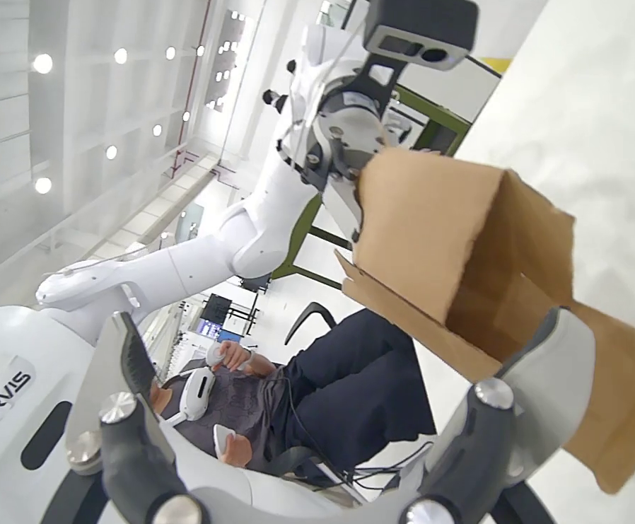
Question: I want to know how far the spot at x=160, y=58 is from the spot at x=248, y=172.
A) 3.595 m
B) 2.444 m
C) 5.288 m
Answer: B)

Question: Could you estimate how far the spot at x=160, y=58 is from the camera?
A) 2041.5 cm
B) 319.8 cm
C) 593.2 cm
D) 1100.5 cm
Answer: C)

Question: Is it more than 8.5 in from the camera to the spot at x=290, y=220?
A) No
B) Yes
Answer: B)

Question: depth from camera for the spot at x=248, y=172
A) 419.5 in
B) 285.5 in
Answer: B)

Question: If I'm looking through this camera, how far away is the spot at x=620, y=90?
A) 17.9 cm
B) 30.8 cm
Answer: B)

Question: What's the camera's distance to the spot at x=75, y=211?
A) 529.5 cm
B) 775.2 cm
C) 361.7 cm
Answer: A)

